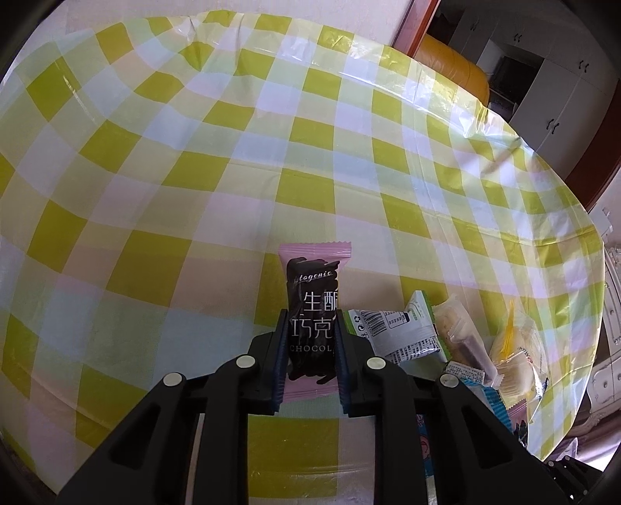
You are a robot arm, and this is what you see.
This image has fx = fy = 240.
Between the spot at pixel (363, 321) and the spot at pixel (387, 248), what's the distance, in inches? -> approx 3.4 in
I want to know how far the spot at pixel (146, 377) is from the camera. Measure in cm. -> 10.4 cm or so.
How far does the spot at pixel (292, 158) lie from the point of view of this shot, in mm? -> 251 mm, roughly.
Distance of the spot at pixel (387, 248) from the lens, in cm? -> The camera is 21.3 cm from the spot at pixel (387, 248).
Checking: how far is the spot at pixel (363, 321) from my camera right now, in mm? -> 154 mm.
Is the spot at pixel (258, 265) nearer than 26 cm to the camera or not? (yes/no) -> yes
